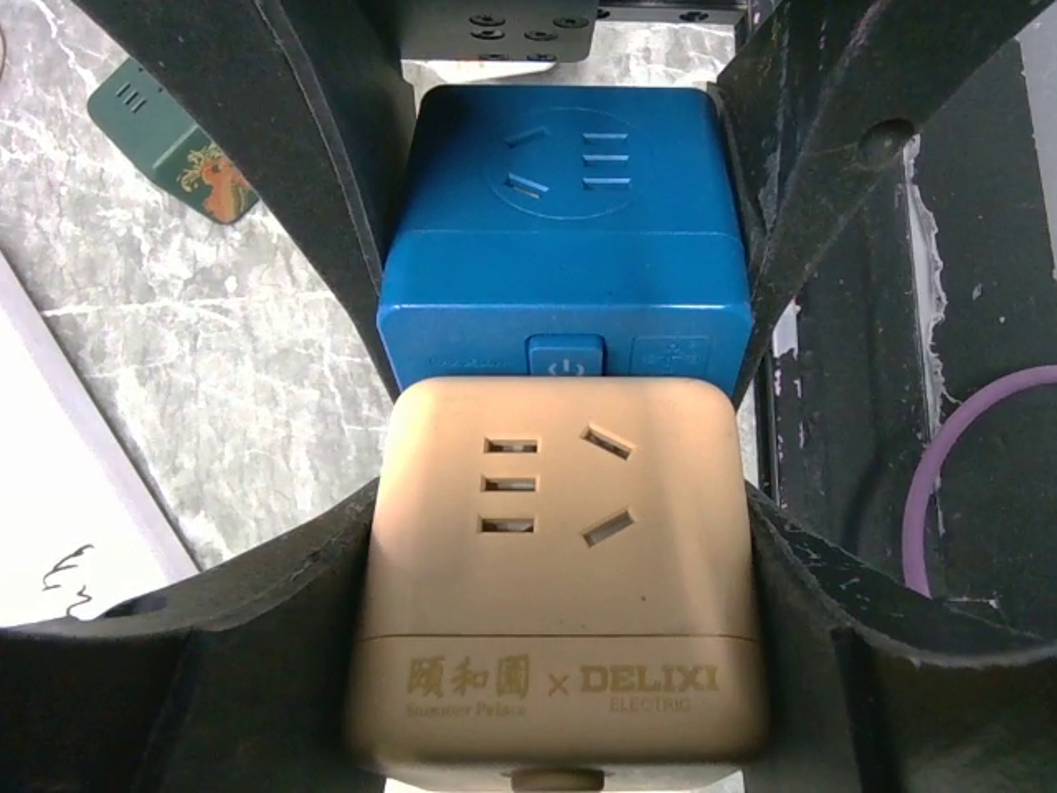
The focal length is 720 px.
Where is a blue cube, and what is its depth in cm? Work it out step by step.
Position in the image: (564, 273)
Edges: (397, 236), (743, 239)
Size in pixels = √((743 - 397)² + (239 - 236)²) = 346 px
Physical size ≈ 5.6 cm
Distance from the camera = focal length · physical size / size in pixels = 720 · 5.6 / 346 = 11.7 cm
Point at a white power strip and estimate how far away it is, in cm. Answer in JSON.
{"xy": [43, 519], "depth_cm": 31.1}
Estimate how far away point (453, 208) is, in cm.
11.7
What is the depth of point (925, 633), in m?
0.07
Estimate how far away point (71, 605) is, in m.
0.30
